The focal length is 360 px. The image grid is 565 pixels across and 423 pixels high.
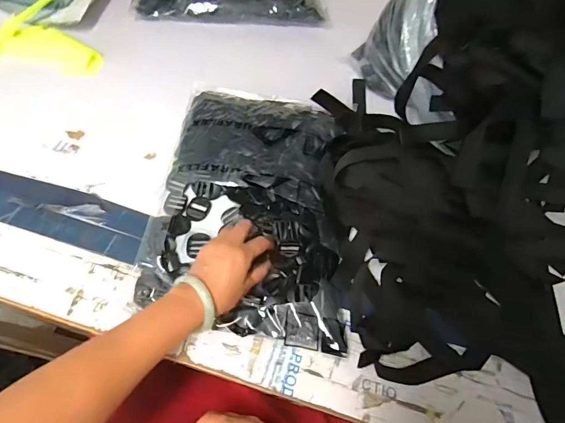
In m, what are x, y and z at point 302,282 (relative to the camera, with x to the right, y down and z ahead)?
(0.026, 0.092, 0.477)

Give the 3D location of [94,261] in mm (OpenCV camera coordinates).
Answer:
(-256, 67, 487)

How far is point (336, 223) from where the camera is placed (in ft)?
1.685

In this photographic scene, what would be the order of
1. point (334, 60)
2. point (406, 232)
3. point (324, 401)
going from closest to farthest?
point (324, 401)
point (406, 232)
point (334, 60)

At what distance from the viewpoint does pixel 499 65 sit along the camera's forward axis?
47.4 centimetres

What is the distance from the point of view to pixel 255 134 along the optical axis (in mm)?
563

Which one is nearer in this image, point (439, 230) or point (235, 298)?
point (235, 298)

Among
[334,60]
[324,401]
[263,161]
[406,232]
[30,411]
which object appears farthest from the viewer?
[334,60]

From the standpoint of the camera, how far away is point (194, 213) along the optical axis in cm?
52.9

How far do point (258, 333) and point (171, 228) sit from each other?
0.190 meters

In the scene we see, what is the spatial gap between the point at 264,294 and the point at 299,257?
0.225ft

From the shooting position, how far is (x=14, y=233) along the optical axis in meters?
0.492

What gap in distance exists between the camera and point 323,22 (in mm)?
737

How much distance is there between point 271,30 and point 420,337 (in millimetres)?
623

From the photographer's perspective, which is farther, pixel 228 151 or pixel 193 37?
pixel 193 37

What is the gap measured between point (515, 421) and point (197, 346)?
39.1cm

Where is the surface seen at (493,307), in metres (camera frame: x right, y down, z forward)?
(0.282, 0.128, 0.499)

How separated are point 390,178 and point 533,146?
0.593ft

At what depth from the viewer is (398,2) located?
0.589 metres

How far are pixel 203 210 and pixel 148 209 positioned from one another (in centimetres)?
8.0

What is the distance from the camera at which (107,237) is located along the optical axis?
503mm

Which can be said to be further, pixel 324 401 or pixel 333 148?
pixel 333 148

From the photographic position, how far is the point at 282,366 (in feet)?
1.478
